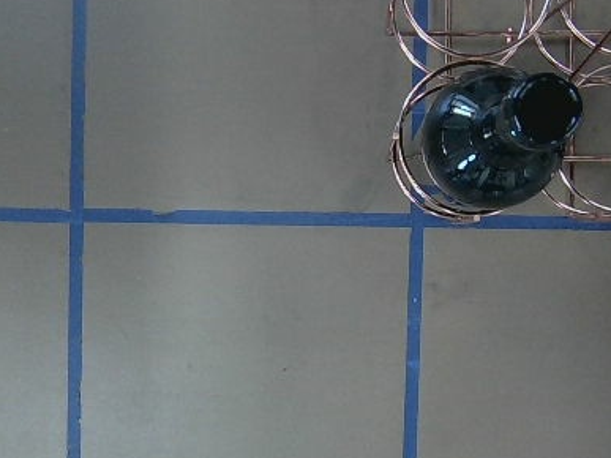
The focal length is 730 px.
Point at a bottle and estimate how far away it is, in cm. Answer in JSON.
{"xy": [498, 128], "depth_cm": 29.4}
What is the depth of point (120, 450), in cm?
53.3
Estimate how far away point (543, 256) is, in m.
0.52
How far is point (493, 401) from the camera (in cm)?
52.9
